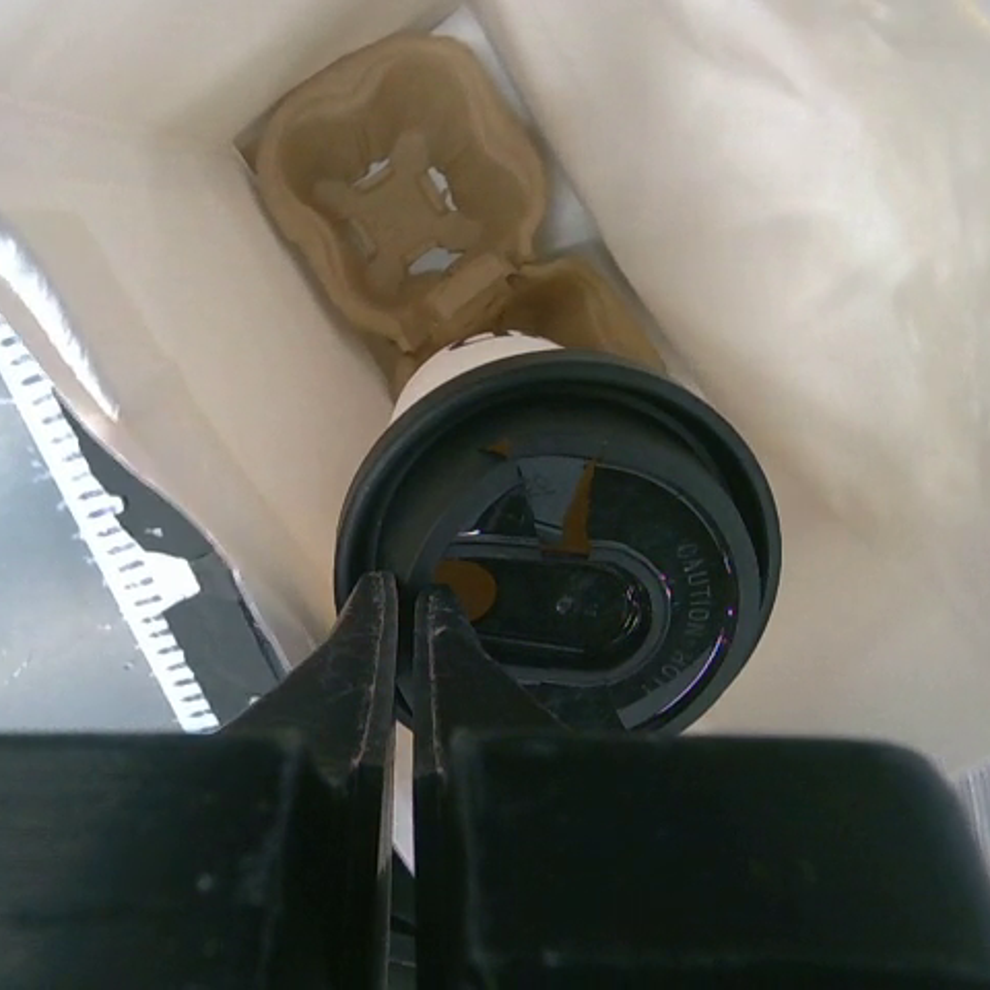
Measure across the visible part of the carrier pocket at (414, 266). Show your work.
Real span: about 10.1 cm
Edge pixels: (336, 313), (553, 186)
Span in pixels = sqrt((553 - 336)^2 + (313 - 186)^2) = 251 px
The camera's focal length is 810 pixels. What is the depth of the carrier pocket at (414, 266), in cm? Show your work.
Distance = focal length * real span / span in pixels = 810 * 10.1 / 251 = 32.6 cm
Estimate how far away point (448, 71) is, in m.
0.316
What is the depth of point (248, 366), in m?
0.235
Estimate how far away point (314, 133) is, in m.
0.315
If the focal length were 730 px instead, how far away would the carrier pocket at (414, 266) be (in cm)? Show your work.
Distance = focal length * real span / span in pixels = 730 * 10.1 / 251 = 29.4 cm
